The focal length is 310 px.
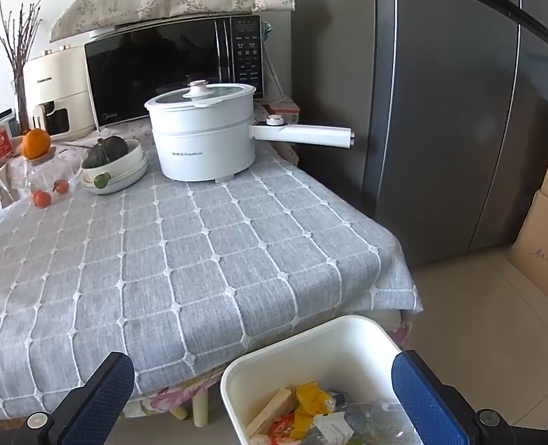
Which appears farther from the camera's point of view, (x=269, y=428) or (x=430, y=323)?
(x=430, y=323)

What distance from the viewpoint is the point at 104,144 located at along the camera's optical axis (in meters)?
0.610

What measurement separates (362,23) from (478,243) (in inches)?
29.42

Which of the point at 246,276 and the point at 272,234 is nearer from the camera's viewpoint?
the point at 246,276

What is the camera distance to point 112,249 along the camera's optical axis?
1.484ft

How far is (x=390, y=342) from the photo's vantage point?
0.355 metres

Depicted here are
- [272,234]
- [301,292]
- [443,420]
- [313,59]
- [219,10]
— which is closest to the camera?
[443,420]

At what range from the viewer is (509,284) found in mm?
786

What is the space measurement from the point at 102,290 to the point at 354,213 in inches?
16.24

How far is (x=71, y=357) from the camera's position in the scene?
0.916ft

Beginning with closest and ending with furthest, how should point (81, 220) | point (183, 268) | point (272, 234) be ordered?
1. point (183, 268)
2. point (272, 234)
3. point (81, 220)

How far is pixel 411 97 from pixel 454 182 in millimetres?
274

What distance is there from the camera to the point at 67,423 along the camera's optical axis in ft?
0.182

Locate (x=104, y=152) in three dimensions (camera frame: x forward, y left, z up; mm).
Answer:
(600, 371, 167)

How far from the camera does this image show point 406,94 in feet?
1.733

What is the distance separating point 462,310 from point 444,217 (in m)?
0.260

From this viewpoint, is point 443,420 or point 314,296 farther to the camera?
point 314,296

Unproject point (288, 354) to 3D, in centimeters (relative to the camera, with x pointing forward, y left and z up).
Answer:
(36.8, -1.9, -16.7)

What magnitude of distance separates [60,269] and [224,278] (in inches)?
11.14

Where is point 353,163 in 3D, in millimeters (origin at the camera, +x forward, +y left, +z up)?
(728, -193, 146)

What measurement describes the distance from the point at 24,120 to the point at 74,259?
735mm

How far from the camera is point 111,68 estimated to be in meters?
0.622

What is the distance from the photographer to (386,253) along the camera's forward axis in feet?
1.394
